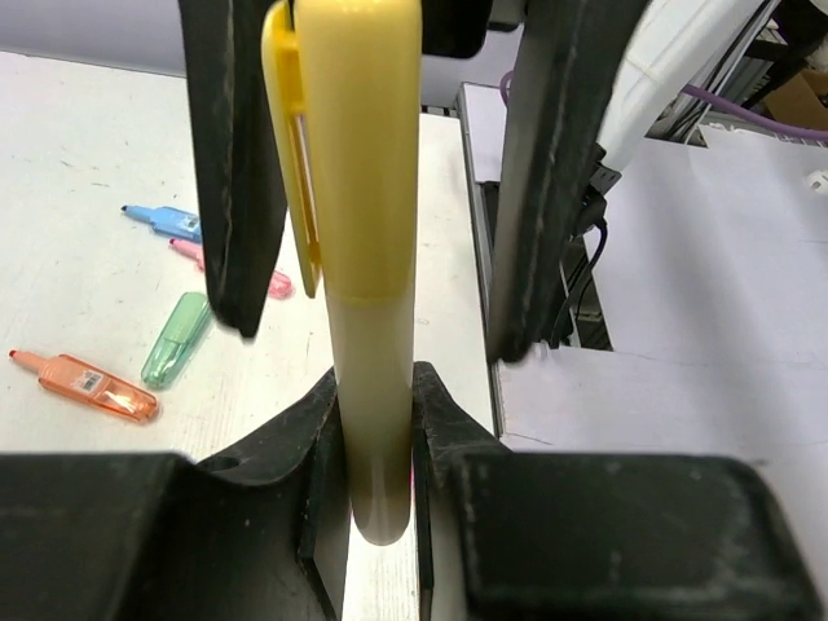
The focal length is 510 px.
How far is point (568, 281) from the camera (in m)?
0.528
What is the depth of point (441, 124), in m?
0.630
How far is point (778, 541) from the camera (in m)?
0.033
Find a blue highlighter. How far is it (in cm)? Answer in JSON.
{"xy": [168, 220], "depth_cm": 45.8}
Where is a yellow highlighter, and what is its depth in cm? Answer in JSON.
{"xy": [340, 58], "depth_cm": 5.4}
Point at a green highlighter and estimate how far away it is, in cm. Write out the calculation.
Position in the image: (188, 322)
Edge pixels: (162, 332), (193, 350)
Apparent size = sqrt((193 - 162)**2 + (350 - 332)**2) = 36 px
True size ~ 2.8 cm
Distance = focal length * true size / apparent size = 510 * 2.8 / 36 = 39.7 cm
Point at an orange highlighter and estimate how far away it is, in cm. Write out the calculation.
Position in the image: (67, 375)
Edge pixels: (75, 400), (90, 365)
Apparent size = sqrt((90 - 75)**2 + (400 - 365)**2) = 38 px
True size ~ 2.7 cm
Distance = focal length * true size / apparent size = 510 * 2.7 / 38 = 36.2 cm
